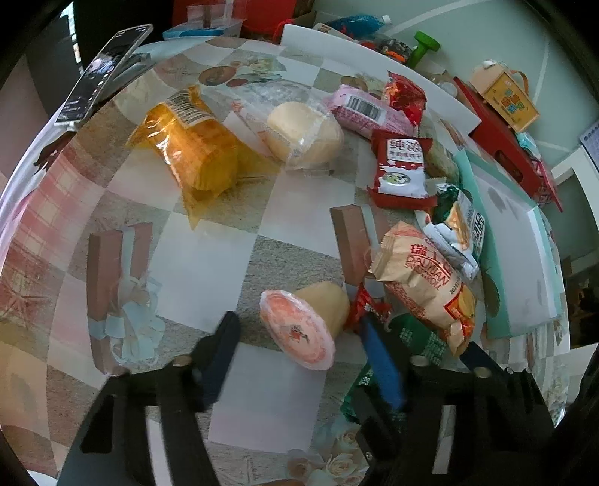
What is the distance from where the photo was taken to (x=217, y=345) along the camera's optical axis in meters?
0.086

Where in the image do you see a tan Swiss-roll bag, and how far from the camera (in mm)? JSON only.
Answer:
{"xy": [422, 276], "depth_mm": 121}

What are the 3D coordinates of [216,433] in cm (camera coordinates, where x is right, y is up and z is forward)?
(-4.7, -10.2, 9.8)

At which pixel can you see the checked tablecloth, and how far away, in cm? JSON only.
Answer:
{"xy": [194, 269], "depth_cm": 12.7}

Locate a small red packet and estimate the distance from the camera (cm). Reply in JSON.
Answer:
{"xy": [365, 305], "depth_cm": 13.2}

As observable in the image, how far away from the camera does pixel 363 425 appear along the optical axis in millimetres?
83

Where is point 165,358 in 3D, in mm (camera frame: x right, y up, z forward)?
(-76, -58, 107)

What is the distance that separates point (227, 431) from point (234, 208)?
5.51 inches

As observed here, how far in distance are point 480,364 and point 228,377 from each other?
17.5 cm

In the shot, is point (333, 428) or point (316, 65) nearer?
point (333, 428)

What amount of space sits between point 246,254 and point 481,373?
13.8cm

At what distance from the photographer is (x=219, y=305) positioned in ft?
0.409

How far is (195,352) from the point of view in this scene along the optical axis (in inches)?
3.14

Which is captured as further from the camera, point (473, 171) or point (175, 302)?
point (473, 171)

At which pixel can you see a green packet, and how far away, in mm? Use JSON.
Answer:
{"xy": [419, 339], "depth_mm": 120}

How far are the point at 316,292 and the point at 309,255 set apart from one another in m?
0.039

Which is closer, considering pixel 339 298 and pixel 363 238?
pixel 339 298

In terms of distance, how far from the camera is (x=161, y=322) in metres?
0.113

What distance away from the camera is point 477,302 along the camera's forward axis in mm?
175

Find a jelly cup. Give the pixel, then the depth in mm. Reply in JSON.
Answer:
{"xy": [303, 325], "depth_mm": 99}

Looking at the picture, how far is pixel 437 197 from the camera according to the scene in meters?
0.152

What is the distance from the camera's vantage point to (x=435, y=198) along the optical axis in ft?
0.480
